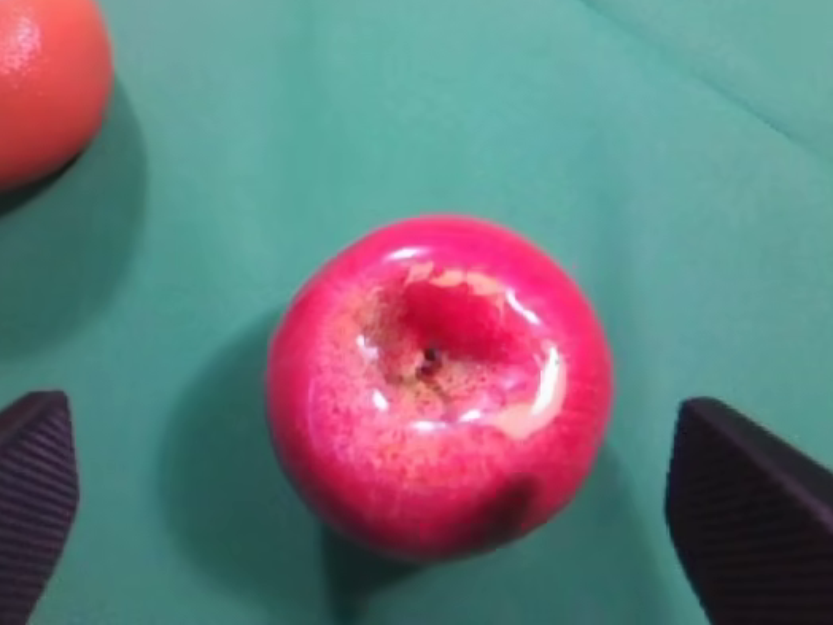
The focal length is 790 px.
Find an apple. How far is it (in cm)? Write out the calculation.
Position in the image: (441, 363)
Opposite edges: (292, 482), (583, 297)
Apparent size = sqrt((583 - 292)**2 + (482 - 297)**2) = 345 px
True size ~ 7.4 cm
Distance from the camera = focal length * true size / apparent size = 790 * 7.4 / 345 = 16.9 cm
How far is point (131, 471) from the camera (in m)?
0.23
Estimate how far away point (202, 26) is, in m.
0.27
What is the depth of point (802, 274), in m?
0.23
